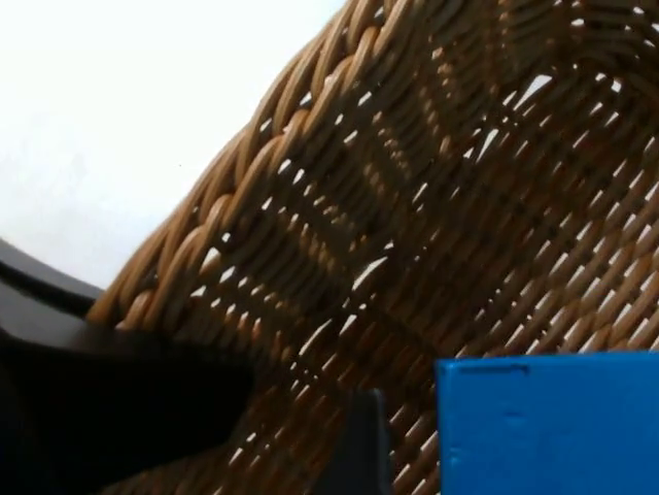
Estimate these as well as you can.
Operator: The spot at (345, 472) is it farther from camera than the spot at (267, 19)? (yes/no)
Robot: No
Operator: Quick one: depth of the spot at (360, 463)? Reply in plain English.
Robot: It's 0.089 m away.
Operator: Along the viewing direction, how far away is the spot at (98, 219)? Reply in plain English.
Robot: Around 0.369 m.
